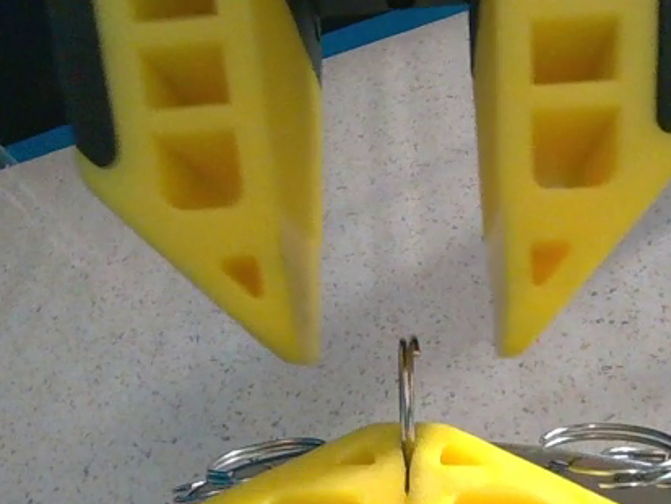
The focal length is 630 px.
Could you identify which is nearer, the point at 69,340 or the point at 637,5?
the point at 637,5

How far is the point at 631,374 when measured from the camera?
0.303m

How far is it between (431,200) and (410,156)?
0.055 m

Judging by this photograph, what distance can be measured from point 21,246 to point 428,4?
58.2 cm

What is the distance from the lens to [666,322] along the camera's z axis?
1.023 feet

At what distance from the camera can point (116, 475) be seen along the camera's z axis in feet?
1.303

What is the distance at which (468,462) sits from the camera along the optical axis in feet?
0.257

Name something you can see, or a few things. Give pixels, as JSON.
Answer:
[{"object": "keyring", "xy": [408, 384]}]

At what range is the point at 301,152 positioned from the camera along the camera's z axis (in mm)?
101

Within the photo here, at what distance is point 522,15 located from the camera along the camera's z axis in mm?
71

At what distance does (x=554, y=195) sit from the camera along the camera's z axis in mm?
75

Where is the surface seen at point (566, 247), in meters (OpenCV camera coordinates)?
(0.029, 0.000, 0.077)

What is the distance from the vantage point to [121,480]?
393 mm

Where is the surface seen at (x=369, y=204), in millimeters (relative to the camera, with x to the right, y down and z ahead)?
(26, -35, 462)

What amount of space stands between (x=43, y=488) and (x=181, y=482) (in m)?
0.102

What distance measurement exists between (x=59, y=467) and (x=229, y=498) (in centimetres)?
39.9

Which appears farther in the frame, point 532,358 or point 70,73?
point 532,358

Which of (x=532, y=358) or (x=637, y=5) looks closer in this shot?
(x=637, y=5)
